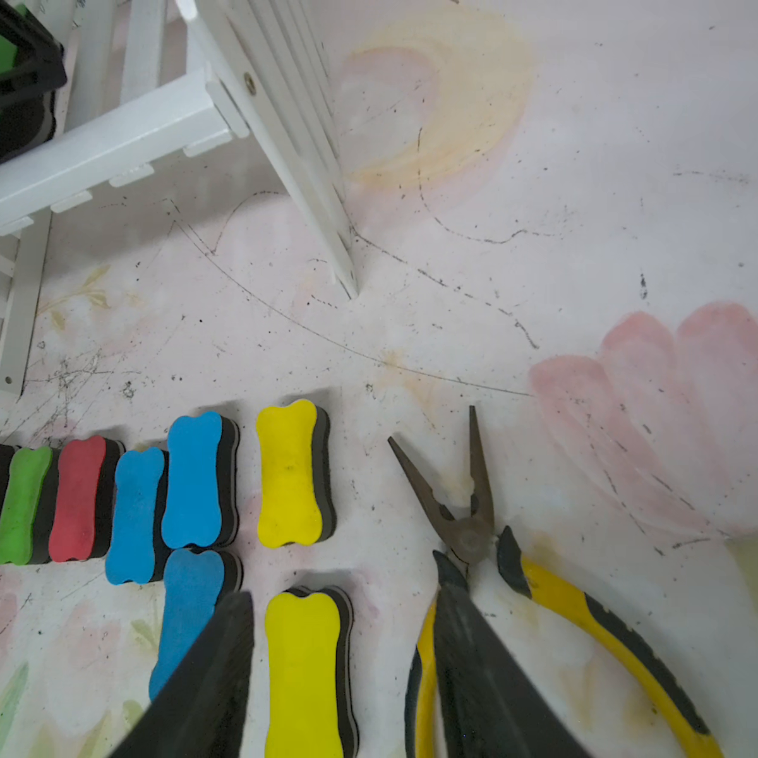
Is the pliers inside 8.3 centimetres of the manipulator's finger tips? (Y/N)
N
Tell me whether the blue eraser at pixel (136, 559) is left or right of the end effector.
Left
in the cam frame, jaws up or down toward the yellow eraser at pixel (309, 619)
Down
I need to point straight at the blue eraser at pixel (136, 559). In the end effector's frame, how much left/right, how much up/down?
Left 11.6 centimetres, down 10.9 centimetres
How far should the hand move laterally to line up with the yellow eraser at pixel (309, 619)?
Left 1.5 centimetres
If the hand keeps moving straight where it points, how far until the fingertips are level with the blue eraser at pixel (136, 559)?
About 10.8 centimetres
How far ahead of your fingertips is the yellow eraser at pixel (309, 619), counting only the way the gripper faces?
About 6.8 centimetres
